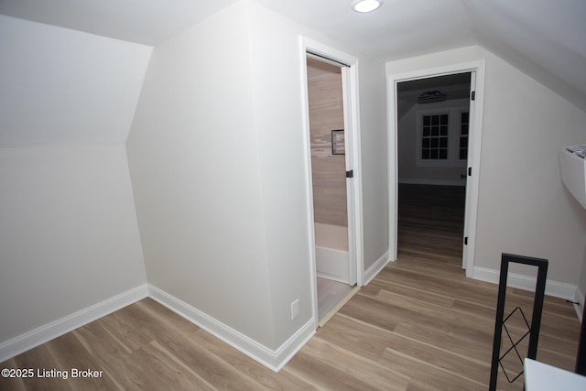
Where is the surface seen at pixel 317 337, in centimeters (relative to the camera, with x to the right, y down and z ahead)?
(18, 106, 219)

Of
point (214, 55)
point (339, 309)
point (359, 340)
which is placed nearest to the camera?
point (214, 55)

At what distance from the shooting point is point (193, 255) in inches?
91.4

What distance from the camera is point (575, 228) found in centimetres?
241

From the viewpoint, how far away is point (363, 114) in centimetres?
269

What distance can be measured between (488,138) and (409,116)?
6.02 m

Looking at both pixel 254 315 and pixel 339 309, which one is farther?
pixel 339 309

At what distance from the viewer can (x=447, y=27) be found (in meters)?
2.09

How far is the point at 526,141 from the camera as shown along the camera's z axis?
2.51 meters

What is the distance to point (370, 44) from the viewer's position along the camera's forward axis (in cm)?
241

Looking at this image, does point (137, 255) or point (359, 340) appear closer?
point (359, 340)

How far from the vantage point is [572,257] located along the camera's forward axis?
2.46m

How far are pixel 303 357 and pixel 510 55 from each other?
2594 mm

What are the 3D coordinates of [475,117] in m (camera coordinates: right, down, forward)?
(1.67, -0.71, 2.69)

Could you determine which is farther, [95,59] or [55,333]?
[55,333]

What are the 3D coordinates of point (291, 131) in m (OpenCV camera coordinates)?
(-0.01, -0.41, 1.89)

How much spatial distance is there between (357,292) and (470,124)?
6.30 feet

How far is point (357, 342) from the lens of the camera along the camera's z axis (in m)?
2.11

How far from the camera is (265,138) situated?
1701mm

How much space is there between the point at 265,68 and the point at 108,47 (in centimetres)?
115

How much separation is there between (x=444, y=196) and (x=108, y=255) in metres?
6.45

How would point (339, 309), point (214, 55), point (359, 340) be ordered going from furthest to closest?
1. point (339, 309)
2. point (359, 340)
3. point (214, 55)

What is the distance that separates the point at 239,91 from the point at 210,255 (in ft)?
3.92
